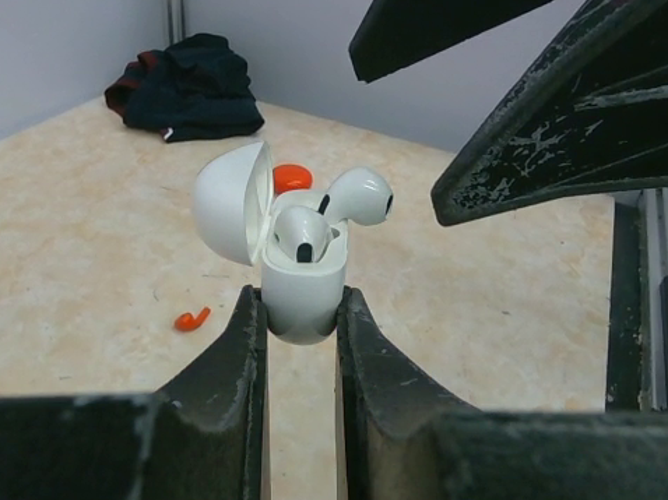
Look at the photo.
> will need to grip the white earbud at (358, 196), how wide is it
0.6 inches
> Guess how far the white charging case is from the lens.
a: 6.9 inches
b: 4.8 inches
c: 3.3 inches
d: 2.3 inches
b
